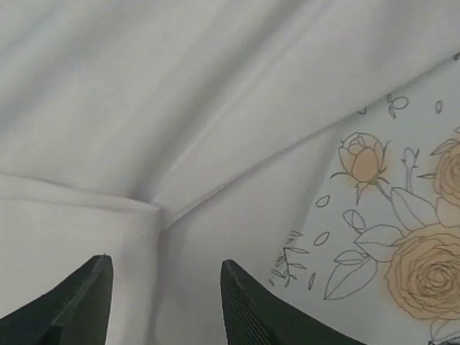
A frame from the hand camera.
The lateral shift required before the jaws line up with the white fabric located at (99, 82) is 2.7 centimetres to the left.
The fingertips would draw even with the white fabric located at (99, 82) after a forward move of 7.8 centimetres.
